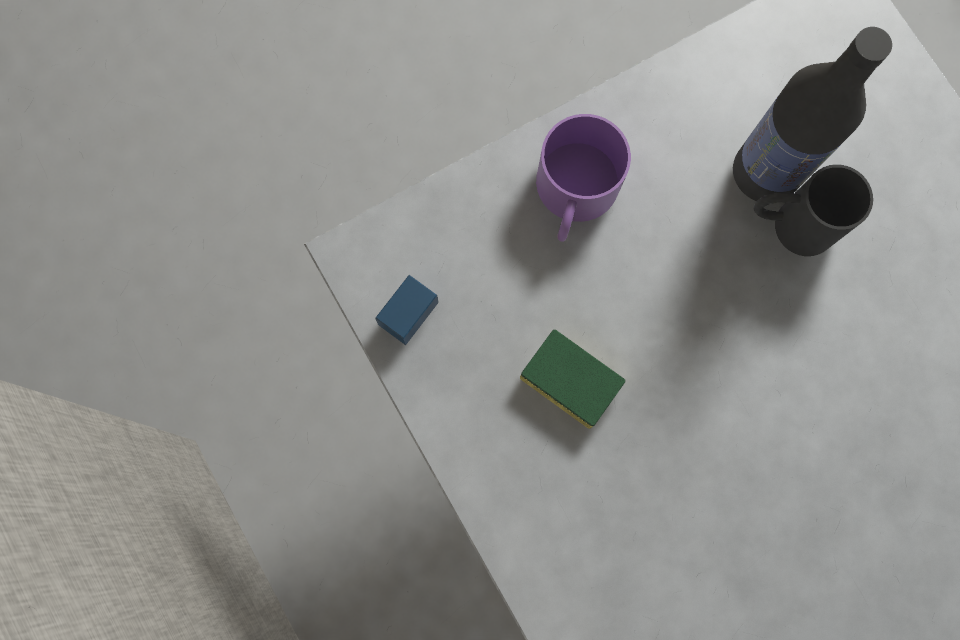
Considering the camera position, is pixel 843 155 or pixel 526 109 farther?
pixel 526 109

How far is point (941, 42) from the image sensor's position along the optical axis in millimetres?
1912

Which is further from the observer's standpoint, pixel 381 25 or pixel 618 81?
pixel 381 25

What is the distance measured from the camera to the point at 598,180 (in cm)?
111.2

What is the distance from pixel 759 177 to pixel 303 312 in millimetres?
961

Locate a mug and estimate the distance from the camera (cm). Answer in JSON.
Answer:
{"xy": [582, 168], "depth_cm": 111.4}

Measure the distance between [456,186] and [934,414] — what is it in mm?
561

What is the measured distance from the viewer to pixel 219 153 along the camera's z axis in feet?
6.078

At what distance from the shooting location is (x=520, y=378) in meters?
1.066

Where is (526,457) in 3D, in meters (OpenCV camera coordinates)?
(0.048, 0.143, 1.055)

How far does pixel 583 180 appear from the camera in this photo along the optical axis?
1112mm

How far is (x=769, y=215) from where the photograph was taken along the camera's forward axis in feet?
3.541

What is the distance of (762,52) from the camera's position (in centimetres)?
114.8

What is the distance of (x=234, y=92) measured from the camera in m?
1.876

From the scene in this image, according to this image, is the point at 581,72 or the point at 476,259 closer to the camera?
the point at 476,259

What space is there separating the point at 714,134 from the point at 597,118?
0.528ft

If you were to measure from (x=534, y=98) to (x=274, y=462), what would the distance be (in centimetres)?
80.7

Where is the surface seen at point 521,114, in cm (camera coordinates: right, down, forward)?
(7.6, -37.8, 187.4)
